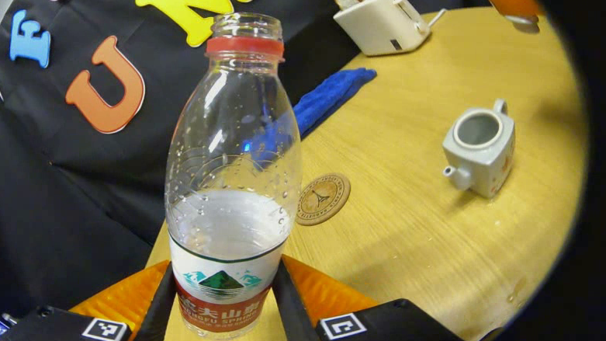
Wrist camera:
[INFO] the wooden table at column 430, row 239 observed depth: 20 cm
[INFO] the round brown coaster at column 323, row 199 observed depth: 34 cm
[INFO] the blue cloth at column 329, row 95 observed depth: 55 cm
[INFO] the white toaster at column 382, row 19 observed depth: 44 cm
